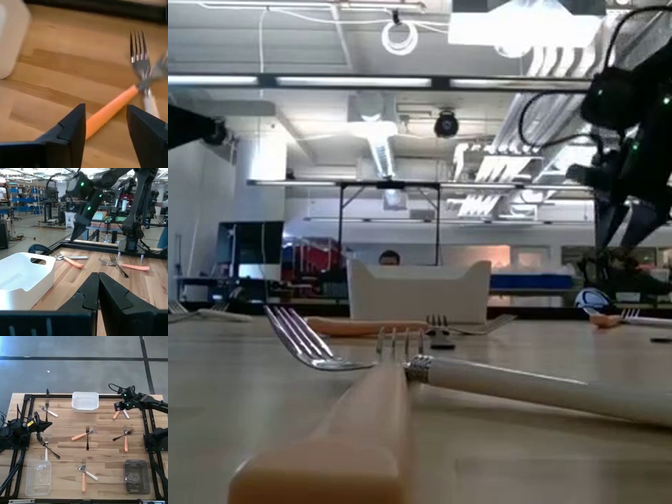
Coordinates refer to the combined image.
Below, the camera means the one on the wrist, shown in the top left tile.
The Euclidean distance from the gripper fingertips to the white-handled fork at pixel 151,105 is 10.5 cm.
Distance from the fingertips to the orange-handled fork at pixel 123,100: 9.1 cm.
